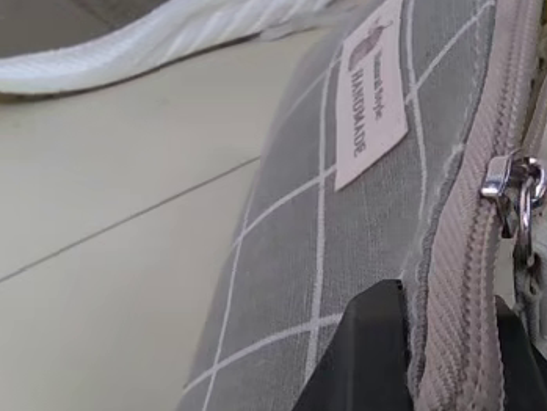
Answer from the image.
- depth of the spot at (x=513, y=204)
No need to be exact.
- 7 cm
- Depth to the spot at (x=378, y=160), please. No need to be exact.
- 13 cm
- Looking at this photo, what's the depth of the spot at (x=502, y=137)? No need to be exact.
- 8 cm
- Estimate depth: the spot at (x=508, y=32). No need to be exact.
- 10 cm
